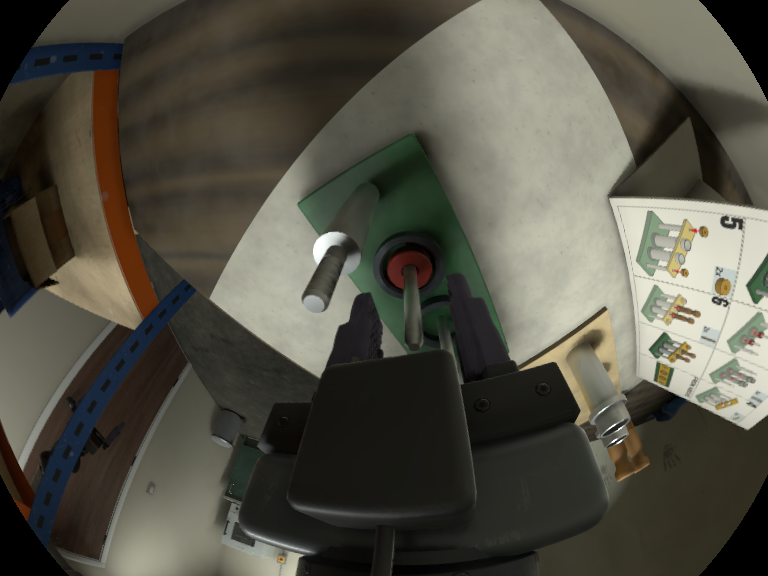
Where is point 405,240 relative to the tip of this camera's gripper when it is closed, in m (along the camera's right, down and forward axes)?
(-0.002, -0.043, 0.025)

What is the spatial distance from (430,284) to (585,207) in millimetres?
165

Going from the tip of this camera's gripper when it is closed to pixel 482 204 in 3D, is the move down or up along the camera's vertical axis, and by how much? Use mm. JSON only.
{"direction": "up", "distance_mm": 75}

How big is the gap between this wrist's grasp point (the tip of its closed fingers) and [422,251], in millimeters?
50

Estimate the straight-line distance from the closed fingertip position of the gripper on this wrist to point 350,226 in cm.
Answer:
7.6

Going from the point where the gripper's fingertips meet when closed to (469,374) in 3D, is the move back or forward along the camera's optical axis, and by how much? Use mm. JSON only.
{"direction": "back", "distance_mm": 73}

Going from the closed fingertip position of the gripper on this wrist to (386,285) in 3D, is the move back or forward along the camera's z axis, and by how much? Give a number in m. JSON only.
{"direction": "forward", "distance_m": 0.047}

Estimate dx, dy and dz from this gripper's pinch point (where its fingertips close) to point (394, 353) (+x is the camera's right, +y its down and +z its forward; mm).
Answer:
(-6, 65, 128)

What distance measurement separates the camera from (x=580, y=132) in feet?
0.46

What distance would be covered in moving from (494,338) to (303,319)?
8.49 inches

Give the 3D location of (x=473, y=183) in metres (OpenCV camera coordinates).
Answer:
(0.069, -0.081, 0.179)

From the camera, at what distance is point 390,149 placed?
156 millimetres

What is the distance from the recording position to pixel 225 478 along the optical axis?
2.07 meters

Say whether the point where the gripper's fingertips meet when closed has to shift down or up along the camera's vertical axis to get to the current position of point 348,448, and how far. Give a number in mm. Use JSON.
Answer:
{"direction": "down", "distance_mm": 19}

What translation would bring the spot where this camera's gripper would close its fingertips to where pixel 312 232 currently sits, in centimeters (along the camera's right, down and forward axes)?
(-7.8, -5.6, 5.2)

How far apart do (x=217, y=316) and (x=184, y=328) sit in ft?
1.52

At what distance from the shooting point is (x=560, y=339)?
264 millimetres

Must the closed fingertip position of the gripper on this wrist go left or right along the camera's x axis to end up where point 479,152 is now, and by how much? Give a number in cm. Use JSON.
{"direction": "right", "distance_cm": 5.4}

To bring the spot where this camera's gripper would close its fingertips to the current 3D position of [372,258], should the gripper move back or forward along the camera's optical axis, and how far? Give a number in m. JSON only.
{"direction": "forward", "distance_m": 0.046}

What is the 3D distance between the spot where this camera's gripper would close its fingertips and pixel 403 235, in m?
0.05
